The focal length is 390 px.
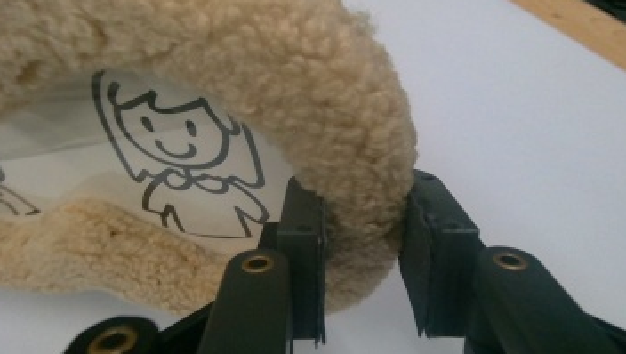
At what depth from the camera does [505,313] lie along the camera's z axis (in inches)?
2.32

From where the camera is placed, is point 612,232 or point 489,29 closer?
point 612,232

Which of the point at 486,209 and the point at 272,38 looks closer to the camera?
the point at 272,38

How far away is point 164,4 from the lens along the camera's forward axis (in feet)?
0.23

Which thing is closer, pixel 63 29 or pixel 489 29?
pixel 63 29

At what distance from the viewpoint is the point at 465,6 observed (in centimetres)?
28.7

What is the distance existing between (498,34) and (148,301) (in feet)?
0.90

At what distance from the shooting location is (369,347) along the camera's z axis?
0.17 meters

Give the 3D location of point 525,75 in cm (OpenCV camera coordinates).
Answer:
(14.0, -6.7, 24.8)

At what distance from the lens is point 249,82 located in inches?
3.01

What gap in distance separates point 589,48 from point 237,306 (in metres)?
0.31

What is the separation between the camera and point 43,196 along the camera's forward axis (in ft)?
0.43

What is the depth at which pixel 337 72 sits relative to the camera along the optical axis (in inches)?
2.99

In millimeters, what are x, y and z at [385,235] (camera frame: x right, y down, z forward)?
(18, 15, 95)

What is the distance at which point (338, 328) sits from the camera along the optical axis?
17.1cm

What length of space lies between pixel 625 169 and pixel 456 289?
0.653ft

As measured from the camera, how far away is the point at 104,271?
13.4 centimetres

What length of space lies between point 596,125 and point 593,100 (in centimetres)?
2.1

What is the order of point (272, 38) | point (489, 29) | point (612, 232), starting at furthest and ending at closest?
point (489, 29) → point (612, 232) → point (272, 38)

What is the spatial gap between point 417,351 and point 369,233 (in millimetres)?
98

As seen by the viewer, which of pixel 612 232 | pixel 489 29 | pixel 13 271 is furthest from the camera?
pixel 489 29

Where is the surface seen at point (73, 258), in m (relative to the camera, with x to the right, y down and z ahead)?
(-0.080, 0.027, 0.132)

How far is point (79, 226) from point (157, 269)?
2.8cm
